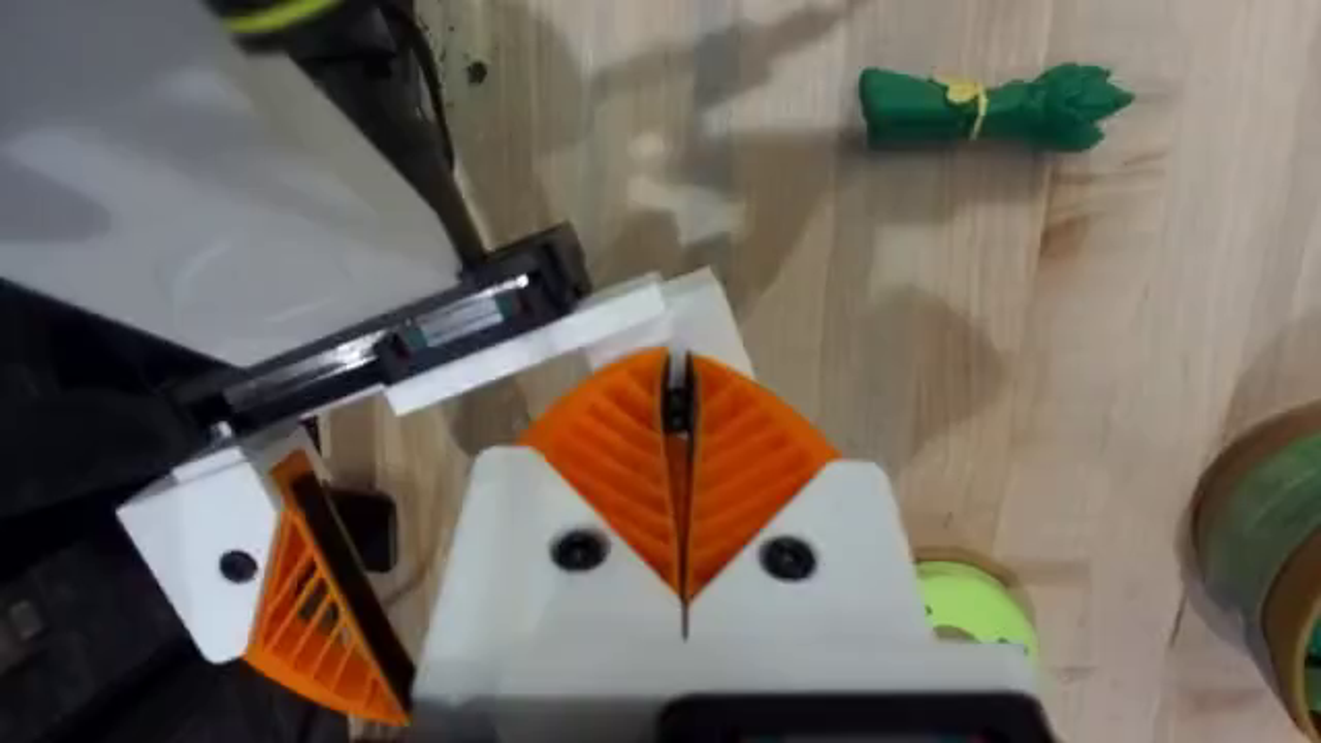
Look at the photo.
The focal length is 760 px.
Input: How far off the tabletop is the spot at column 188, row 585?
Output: about 194 mm
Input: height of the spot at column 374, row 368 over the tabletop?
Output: about 193 mm
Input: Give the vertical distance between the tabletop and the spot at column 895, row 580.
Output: about 259 mm
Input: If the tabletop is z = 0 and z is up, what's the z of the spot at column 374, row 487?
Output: about 0 mm
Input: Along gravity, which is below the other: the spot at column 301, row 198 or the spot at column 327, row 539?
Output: the spot at column 327, row 539
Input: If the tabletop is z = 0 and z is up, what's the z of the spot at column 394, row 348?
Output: about 195 mm
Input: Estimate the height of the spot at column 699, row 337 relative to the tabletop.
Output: about 179 mm
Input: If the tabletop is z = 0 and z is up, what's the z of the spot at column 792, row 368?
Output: about 0 mm
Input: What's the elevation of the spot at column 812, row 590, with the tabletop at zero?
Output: about 262 mm
